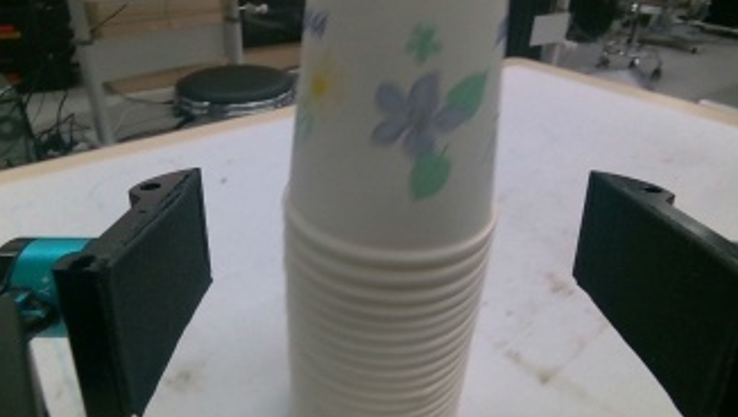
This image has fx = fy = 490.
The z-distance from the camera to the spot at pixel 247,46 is 2.6 metres.
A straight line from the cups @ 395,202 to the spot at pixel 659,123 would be 0.5 metres long.
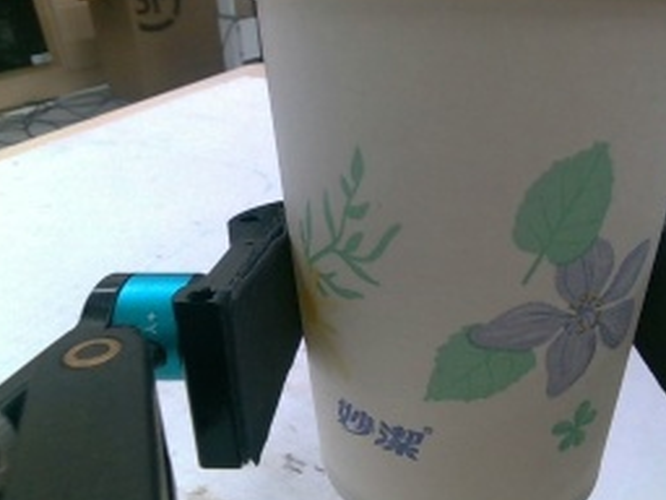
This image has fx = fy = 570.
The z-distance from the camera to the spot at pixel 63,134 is 0.5 metres.
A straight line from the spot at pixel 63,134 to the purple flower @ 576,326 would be 0.5 metres long.
